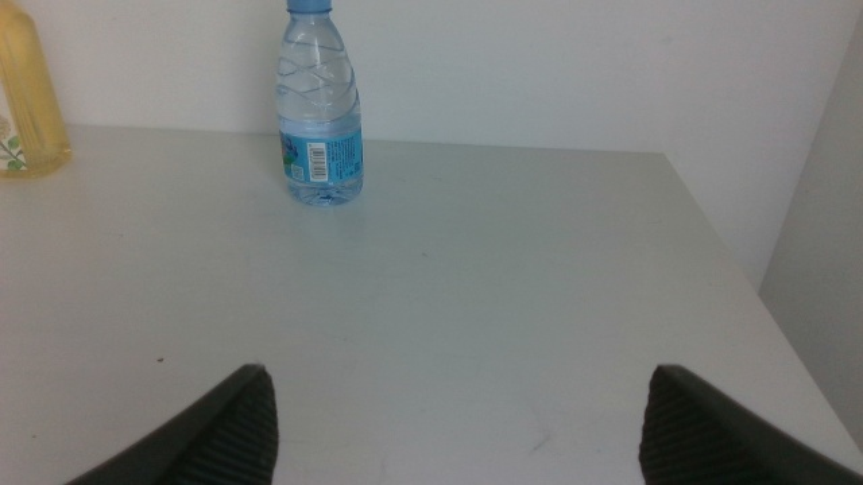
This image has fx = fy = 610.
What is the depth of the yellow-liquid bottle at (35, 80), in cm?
54.4
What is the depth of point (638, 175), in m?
0.604
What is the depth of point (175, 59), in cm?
60.9
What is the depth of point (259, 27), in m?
0.587
